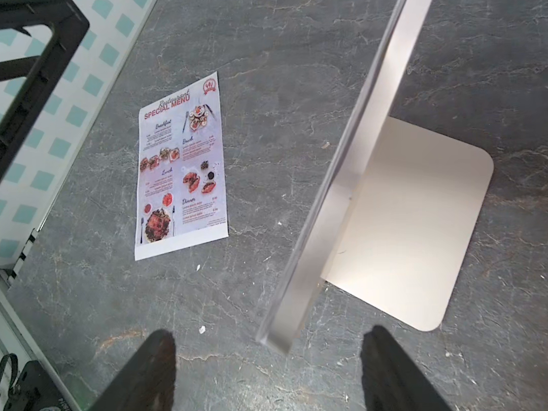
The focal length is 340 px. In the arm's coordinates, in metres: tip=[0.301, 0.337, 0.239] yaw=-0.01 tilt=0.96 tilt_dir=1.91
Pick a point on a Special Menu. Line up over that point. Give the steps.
Special Menu: at (181, 167)
Spot straight below the gripper: (389, 335)
Gap right in the image: about -0.234 m
Gap up in the image: about 0.181 m
Image right, in the arm's axes = (cos(yaw), sin(yaw)) = (cos(-0.01), sin(-0.01)) = (1.000, -0.010)
Image up, in the arm's axes = (-sin(yaw), cos(yaw)) = (0.010, 1.000)
Move = gap right * image right + gap up * image up = -0.234 * (1.000, -0.010) + 0.181 * (0.010, 1.000) = (-0.232, 0.183) m
New position = tip + move = (0.301, 0.337) + (-0.232, 0.183) = (0.069, 0.520) m
Length of the move = sqrt((-0.232)^2 + 0.183^2) = 0.295 m
Lined up already (within 0.02 m)? 0.295 >= 0.02, so no
